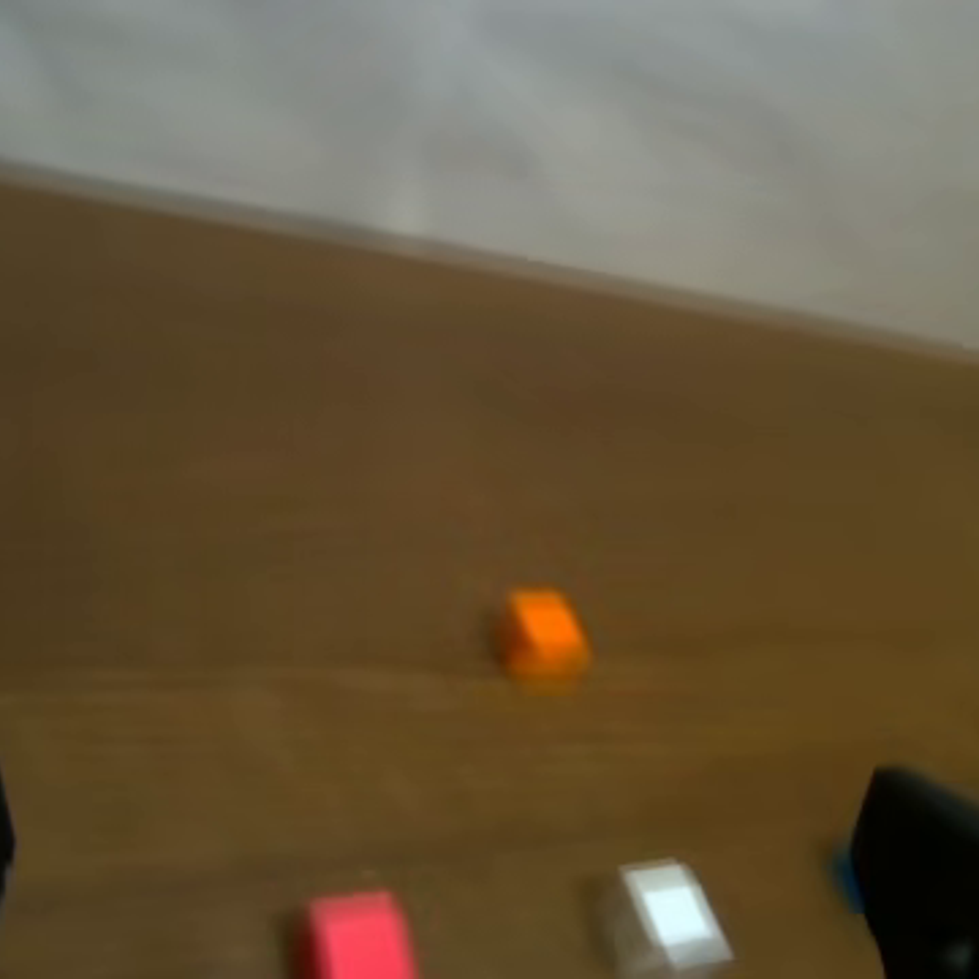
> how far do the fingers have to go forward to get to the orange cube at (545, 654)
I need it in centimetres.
24.3
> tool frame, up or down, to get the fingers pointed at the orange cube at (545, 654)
down
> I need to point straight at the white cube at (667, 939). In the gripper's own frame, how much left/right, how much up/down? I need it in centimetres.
right: 7.5, down: 19.5
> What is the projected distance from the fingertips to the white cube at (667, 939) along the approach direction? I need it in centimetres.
13.3
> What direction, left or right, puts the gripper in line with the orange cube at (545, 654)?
right
